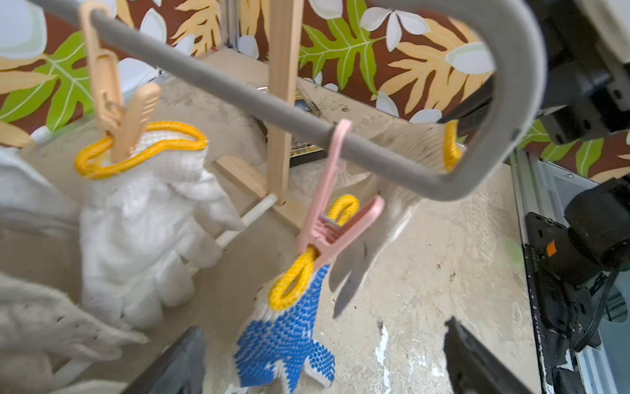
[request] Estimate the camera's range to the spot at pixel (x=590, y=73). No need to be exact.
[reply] 15 cm
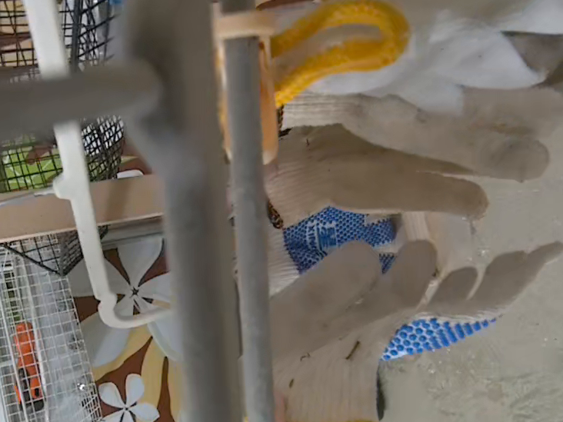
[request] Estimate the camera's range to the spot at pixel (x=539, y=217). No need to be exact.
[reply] 42 cm
